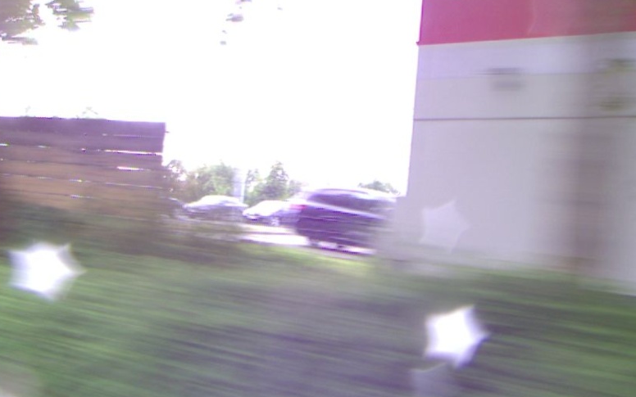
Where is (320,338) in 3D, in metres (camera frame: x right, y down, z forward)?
(0.01, 0.75, 4.47)

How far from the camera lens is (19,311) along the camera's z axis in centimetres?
584

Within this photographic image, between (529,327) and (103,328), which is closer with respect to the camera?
(529,327)

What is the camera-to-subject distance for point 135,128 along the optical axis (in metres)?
12.6

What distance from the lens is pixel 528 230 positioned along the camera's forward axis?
1279 cm

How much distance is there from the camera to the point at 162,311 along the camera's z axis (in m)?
5.23

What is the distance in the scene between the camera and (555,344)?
4.95 m

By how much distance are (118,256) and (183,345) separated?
10.2 feet

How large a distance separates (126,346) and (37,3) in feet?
6.60

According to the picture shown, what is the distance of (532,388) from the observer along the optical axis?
4384 millimetres

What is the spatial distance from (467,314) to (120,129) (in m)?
9.04

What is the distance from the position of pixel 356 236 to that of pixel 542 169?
317 cm

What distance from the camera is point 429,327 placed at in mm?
4282

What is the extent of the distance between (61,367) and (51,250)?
6378 mm

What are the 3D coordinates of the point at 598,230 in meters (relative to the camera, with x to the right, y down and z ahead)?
(2.06, 0.23, 6.00)

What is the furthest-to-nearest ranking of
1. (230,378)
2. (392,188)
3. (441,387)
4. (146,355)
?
(392,188), (146,355), (230,378), (441,387)

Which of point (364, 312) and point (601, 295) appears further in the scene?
point (601, 295)

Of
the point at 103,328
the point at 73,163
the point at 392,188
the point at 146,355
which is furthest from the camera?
the point at 392,188

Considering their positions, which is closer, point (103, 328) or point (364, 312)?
point (364, 312)

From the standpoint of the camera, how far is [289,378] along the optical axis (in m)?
4.39

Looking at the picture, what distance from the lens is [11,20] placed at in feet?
15.4

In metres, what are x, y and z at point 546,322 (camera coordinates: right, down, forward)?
(1.42, 0.75, 5.05)

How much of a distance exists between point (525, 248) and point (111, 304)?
8.45 meters
